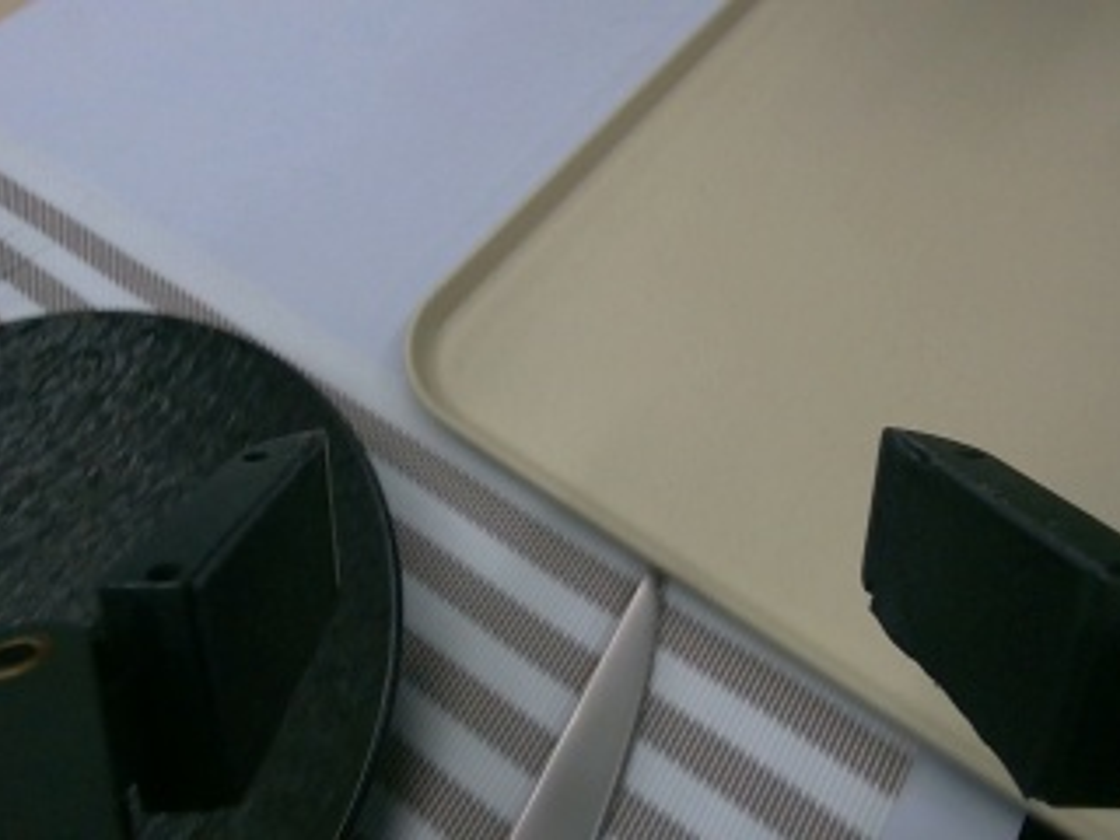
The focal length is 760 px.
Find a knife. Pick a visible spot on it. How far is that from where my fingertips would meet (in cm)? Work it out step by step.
Where the fingertips would meet: at (607, 471), depth ≈ 11.4 cm
Knife: at (565, 810), depth ≈ 18.5 cm
Forward = object depth - fingertip depth = 18.5 - 11.4 = 7.1 cm
Right of the fingertips ≈ -0.4 cm
Down from the fingertips ≈ 8.8 cm
Straight-line distance = √(forward² + right² + down²) = √(7.1² + (-0.4)² + 8.8²) = 11.3 cm
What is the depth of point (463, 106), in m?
0.320
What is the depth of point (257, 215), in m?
0.291
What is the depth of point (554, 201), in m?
0.280
